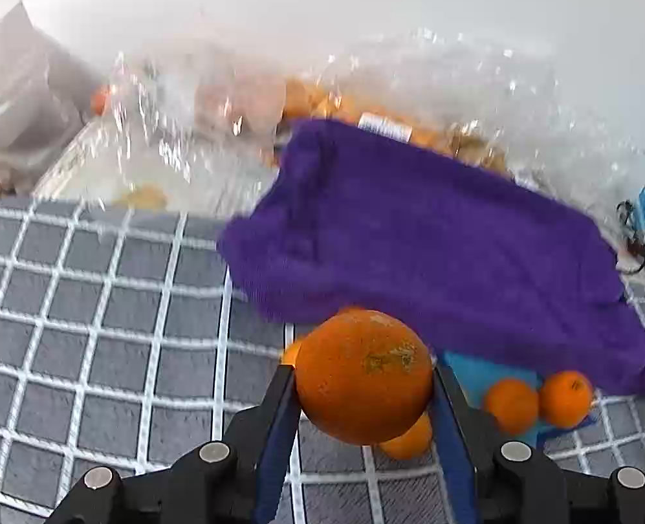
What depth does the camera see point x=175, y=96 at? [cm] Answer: about 31.9 cm
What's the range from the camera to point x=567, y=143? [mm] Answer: about 421 mm
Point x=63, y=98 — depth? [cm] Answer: about 41.3 cm
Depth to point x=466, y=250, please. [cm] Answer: about 33.1 cm
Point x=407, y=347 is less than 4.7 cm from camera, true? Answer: no
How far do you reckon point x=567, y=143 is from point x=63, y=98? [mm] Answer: about 660 mm
